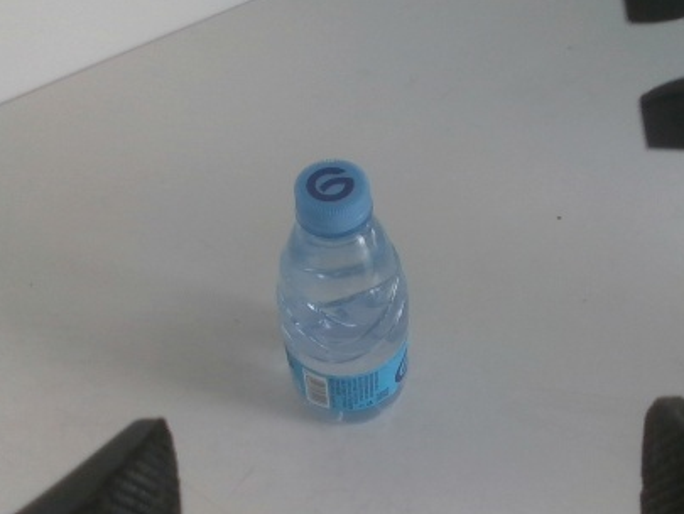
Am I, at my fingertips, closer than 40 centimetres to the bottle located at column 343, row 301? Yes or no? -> Yes.
